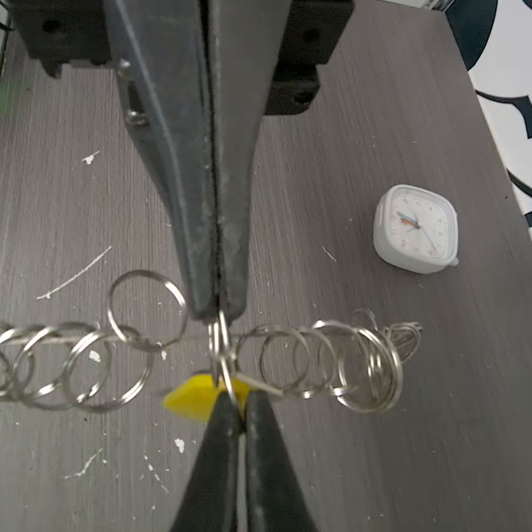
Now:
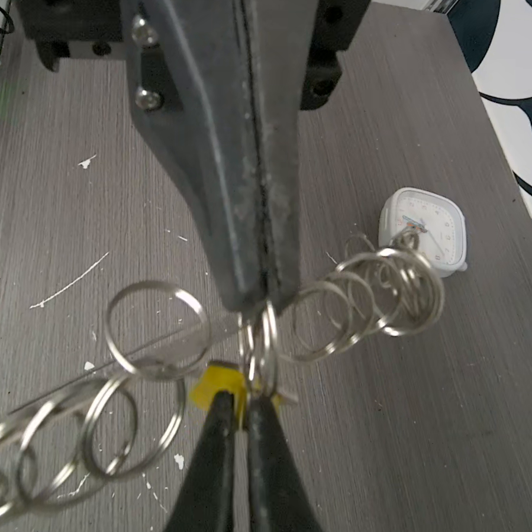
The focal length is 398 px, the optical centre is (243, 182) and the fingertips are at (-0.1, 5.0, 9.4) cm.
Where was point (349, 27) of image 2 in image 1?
[328, 45]
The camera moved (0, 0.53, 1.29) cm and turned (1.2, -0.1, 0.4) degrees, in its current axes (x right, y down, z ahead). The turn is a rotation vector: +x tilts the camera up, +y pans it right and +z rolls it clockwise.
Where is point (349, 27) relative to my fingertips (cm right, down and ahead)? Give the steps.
Match in image 1: (328, 45)
Lens distortion: small
With the camera's turn undone = (328, 45) rotated by (-1.2, 0.1, -0.4) degrees = (327, 54)
Shift in y = 54 − 27 = 27 px
Pixels from centre = 54 − 182 = -128 px
Depth = (focal length × move down − pixels from centre × move ahead) / shift = (398 × 0.53 − (-128) × 1.29) / 27 = (210.94 − (-165.12)) / 27 = 376.06 / 27 = 13.9 cm
Right of the camera ≈ 3.7 cm
Down from the camera ≈ -5.1 cm
From the fingertips = (right, down, depth) − fingertips = (3.7, -5.1, 13.9) − (-0.1, 5.0, 9.4) = (3.8, -10.1, 4.5) cm
Between the fingers? no
